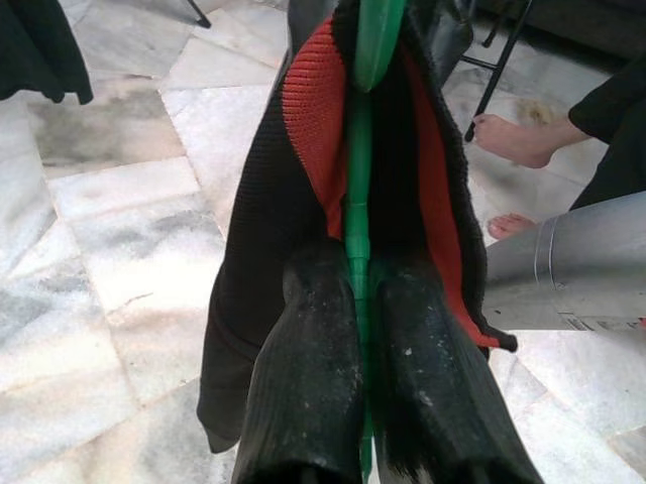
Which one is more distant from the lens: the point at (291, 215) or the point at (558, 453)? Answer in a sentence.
Of the point at (291, 215) and the point at (558, 453), the more remote from the camera is the point at (558, 453).
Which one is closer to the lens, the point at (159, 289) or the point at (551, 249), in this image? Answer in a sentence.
Between the point at (159, 289) and the point at (551, 249), the lens is nearest to the point at (551, 249).
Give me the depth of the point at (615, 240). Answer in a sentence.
From the look of it, the point at (615, 240) is 285 mm from the camera.
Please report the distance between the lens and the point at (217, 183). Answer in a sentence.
The camera sees the point at (217, 183) at a depth of 960 mm.
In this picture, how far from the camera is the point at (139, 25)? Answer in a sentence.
From where the picture was taken, the point at (139, 25) is about 1166 mm away.
